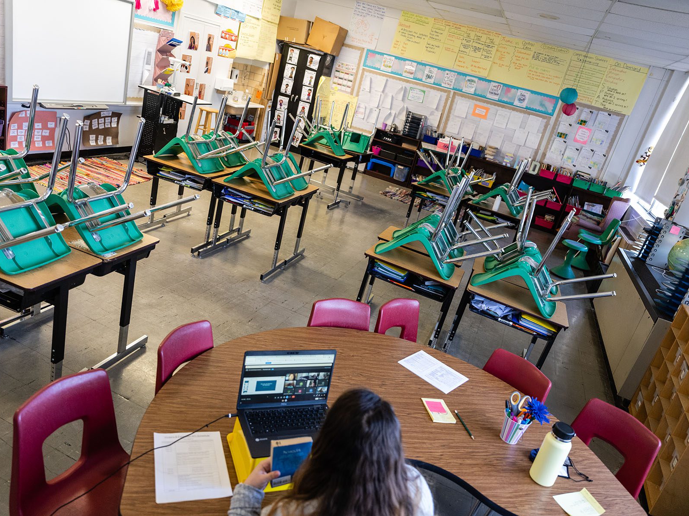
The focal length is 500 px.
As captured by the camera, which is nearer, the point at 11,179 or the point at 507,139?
the point at 11,179

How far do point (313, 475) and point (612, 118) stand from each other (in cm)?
998

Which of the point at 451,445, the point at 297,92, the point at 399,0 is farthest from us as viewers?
the point at 297,92

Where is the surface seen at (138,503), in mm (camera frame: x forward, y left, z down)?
(1440, 596, 709)

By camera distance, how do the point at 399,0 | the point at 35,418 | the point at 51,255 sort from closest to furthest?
the point at 35,418 < the point at 51,255 < the point at 399,0

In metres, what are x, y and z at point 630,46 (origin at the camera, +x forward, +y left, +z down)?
(6.94, -3.94, -2.92)

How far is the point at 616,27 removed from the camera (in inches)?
232

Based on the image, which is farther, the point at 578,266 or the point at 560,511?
the point at 578,266

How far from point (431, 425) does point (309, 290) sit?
2932mm

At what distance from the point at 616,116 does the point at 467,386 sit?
28.4ft

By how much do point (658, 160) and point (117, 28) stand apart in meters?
8.44

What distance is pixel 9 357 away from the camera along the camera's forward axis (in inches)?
121

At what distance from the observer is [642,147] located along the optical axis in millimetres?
9188

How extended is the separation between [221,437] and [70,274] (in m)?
1.33

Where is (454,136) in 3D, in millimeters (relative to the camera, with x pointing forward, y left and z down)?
(10192, -2223, -2478)

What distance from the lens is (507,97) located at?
972cm

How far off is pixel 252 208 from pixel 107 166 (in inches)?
130

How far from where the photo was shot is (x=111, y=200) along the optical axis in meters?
3.12

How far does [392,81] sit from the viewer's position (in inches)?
404

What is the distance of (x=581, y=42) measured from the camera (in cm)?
775

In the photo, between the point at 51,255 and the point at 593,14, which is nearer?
the point at 51,255

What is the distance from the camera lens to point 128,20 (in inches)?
267

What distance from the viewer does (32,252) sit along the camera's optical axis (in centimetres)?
249
